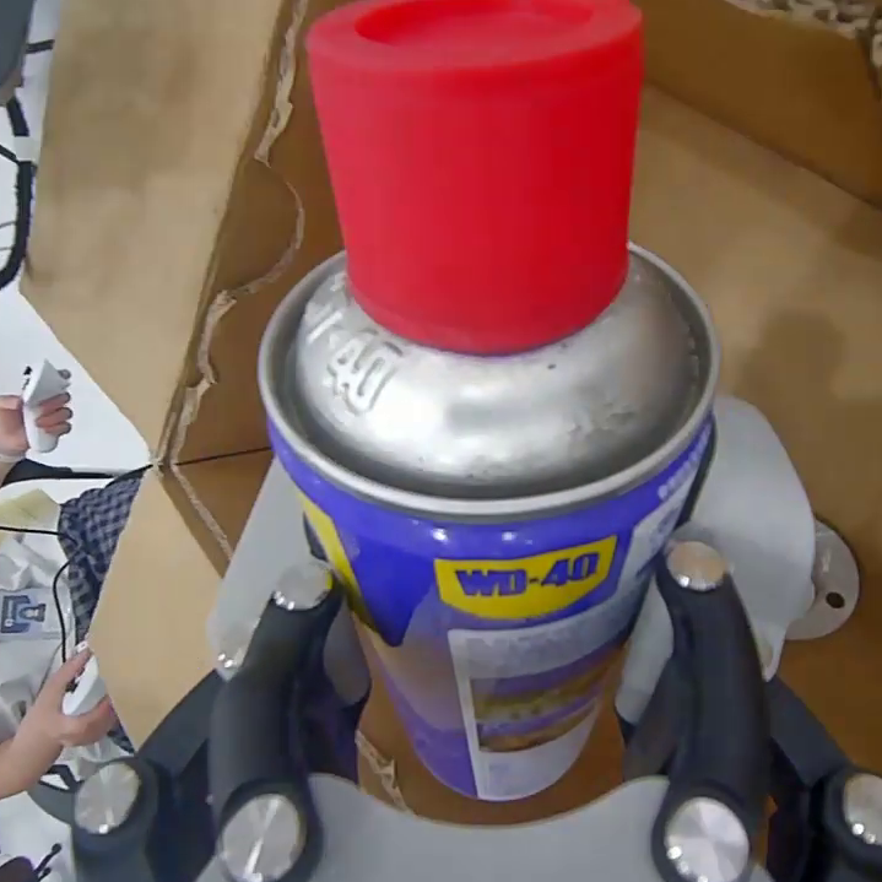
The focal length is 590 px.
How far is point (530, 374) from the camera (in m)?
0.069
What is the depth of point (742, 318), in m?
0.242
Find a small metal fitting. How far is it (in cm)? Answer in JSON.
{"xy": [833, 583], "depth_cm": 22.7}
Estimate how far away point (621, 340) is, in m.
0.074
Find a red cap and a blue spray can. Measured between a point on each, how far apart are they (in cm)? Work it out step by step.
Red cap: at (474, 168), depth ~ 5.5 cm
Blue spray can: at (507, 503), depth ~ 6.6 cm
Difference across the image ~ 3.3 cm
Depth difference = 6.6 - 5.5 = 1.1 cm
Straight-line distance = sqrt(difference across the image**2 + depth difference**2) = sqrt(3.3**2 + 1.1**2) = 3.5 cm
